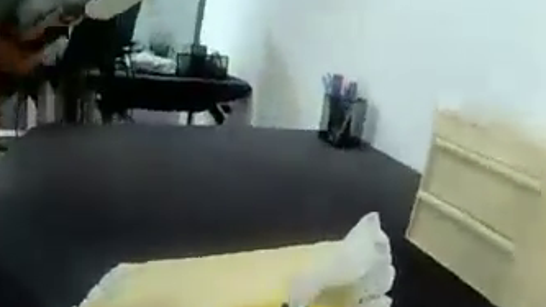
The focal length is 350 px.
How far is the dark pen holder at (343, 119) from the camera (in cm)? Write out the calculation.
Real size ≈ 8.7 cm
Edges: (322, 119), (362, 124)
Size in the image = √((362 − 322)² + (124 − 119)²) = 40 px
Distance from the camera = focal length × real size ÷ size in the image = 350 × 8.7 ÷ 40 = 76.1 cm
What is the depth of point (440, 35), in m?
0.58
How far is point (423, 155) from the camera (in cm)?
62.1
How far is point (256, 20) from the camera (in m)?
1.39
